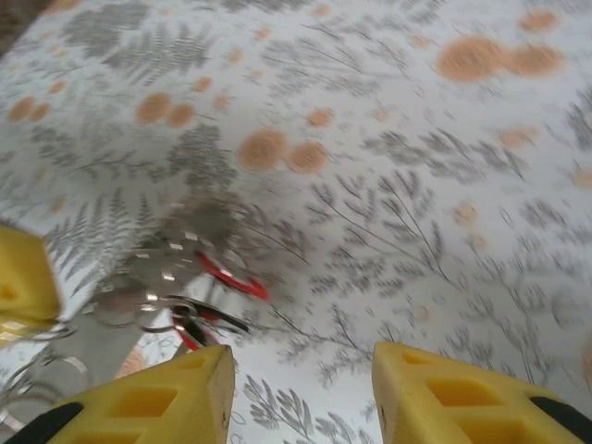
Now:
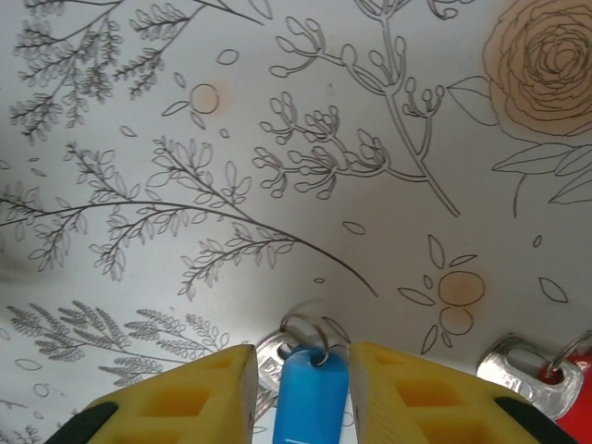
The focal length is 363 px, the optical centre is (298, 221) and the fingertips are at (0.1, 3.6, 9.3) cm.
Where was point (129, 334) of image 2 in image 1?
[315, 426]
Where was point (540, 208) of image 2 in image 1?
out of view
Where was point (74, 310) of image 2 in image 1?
[288, 395]
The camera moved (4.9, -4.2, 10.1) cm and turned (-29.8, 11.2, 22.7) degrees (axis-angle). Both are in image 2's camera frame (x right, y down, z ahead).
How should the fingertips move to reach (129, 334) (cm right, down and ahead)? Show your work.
Match in image 1: (315, 426)
Lens distortion: small
Corrected for the turn = (315, 426) rotated by (29.8, -11.2, -22.7) degrees = (280, 217)
Parallax in x = 280 − 129 = 151 px
Pixels from centre = 280 − 298 = -18 px
Depth = (focal length × move right − pixels from centre × move ahead) ÷ parallax = (363 × 4.9 − (-18) × 10.1) ÷ 151 = (1778.7 − (-181.8)) ÷ 151 = 1960.5 ÷ 151 = 13.0 cm
Right of the camera ≈ -6.2 cm
Down from the camera ≈ 4.1 cm
From the fingertips = (right, down, depth) − fingertips = (-6.2, 4.1, 13.0) − (0.1, 3.6, 9.3) = (-6.3, 0.5, 3.7) cm
Between the fingers? no
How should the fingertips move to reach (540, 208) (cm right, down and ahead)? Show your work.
Match in image 1: out of view, so can't triangulate
Estimated depth ≈ 9.7 cm
Right of the camera = (x − centre x) × depth ÷ focal length = (540 − 298) × 9.7 ÷ 363 = 6.5 cm
Down from the camera = (y − centre y) × depth ÷ focal length = (208 − 221) × 9.7 ÷ 363 = -0.3 cm
From the fingertips = (right, down, depth) − fingertips = (6.5, -0.3, 9.7) − (0.1, 3.6, 9.3) = (6.4, -3.9, 0.4) cm
Between the fingers? no
